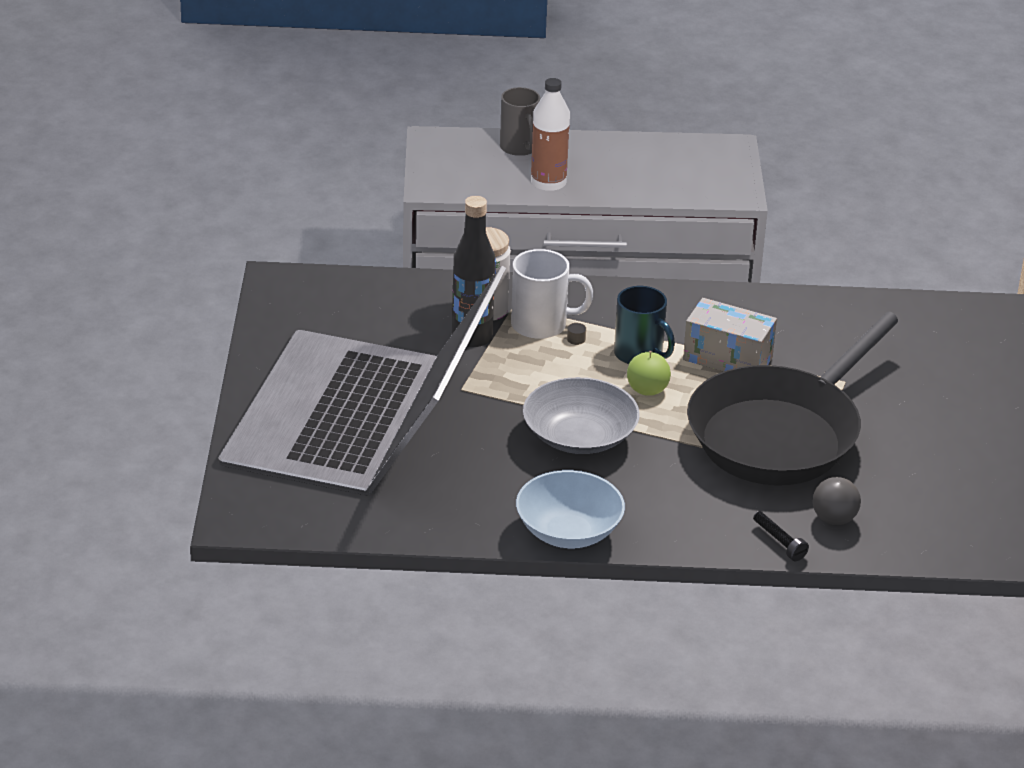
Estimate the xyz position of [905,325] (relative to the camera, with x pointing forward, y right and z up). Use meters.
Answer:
(3.912, 0.582, 0.087)

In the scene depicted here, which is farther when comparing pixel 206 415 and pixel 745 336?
pixel 206 415

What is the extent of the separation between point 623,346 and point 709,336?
4.90 inches

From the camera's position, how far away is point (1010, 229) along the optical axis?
18.658 ft

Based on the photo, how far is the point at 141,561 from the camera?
4.72m

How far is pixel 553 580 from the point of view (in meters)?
4.71

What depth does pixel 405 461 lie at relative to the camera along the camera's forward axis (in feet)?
11.86

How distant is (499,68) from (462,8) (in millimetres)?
191

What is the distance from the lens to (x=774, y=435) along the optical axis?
3.68 meters

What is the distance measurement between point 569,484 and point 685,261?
56.13 inches

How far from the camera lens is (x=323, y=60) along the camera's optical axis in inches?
243.26

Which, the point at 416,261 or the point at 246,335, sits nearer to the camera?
the point at 246,335

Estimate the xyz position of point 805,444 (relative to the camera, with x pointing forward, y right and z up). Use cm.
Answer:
(366.2, 40.6, -8.4)

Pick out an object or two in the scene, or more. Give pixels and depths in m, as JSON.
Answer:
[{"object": "bottle", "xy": [473, 271], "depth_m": 3.754}, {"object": "ball", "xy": [836, 501], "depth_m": 3.491}]

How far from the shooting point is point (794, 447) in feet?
11.99

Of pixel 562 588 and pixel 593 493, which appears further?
pixel 562 588

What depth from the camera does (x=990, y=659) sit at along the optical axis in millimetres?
4580

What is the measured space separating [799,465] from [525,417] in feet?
1.25
